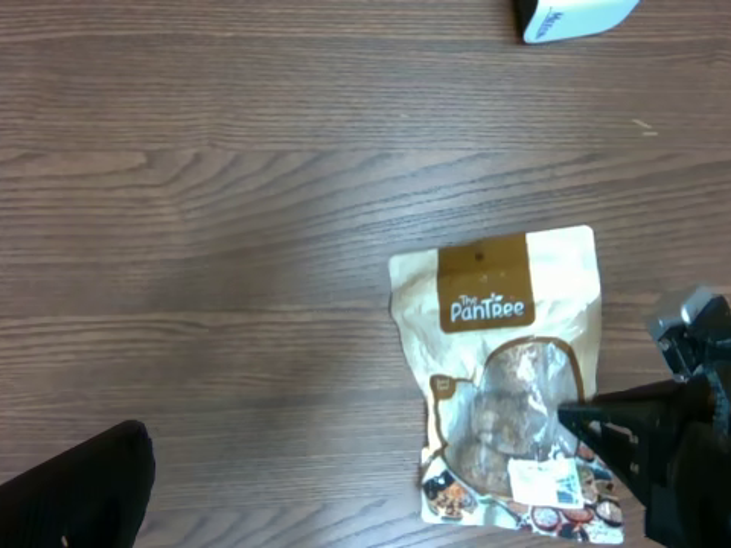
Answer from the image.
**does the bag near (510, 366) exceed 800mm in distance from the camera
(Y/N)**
N

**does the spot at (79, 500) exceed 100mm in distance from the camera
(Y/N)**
N

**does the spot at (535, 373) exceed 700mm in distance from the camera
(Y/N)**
N

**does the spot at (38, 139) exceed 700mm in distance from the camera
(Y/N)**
N

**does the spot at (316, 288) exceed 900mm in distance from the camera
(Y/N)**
N

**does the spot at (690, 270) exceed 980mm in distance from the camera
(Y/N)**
N

